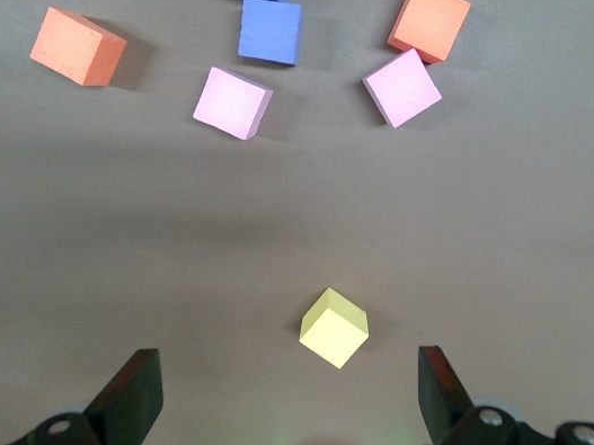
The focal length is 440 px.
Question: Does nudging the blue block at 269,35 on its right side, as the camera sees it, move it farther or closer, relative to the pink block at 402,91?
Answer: Farther.

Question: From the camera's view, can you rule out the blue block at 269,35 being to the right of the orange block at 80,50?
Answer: No.

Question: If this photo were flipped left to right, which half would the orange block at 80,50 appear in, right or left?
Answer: Right.

